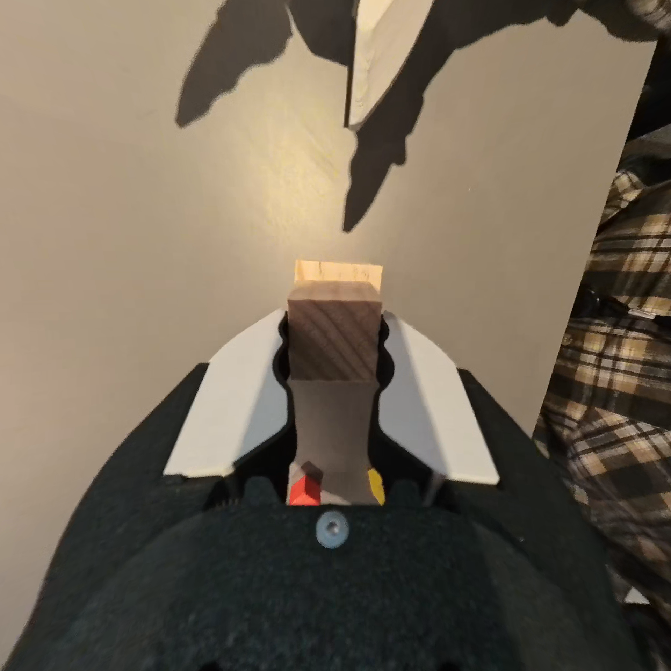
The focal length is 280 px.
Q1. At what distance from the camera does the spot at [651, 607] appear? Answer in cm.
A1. 23.1

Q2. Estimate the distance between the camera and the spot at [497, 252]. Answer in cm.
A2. 21.1

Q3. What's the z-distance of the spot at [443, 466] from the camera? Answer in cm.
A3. 6.4

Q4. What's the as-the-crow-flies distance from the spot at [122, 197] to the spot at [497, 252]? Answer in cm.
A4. 26.8

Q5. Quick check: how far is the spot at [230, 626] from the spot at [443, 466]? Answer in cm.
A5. 4.8

